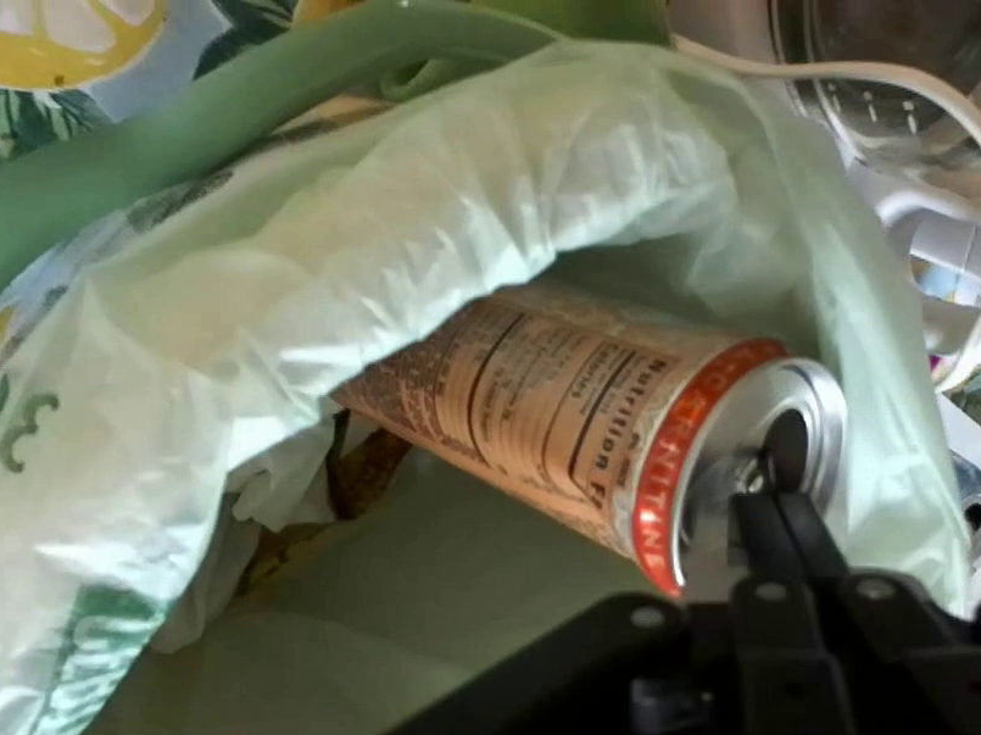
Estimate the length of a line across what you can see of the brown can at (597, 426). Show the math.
True size ≈ 4.6 cm
Endpoints: (547, 514), (662, 315)
Size in pixels = √((662 − 547)² + (514 − 315)²) = 230 px
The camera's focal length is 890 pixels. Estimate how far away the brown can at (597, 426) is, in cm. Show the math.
Distance from the camera = focal length × true size ÷ size in pixels = 890 × 4.6 ÷ 230 = 17.8 cm
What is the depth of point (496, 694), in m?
0.104
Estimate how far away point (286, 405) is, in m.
0.136
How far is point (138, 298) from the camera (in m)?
0.135
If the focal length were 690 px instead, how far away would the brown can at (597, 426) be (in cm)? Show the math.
Distance from the camera = focal length × true size ÷ size in pixels = 690 × 4.6 ÷ 230 = 13.8 cm
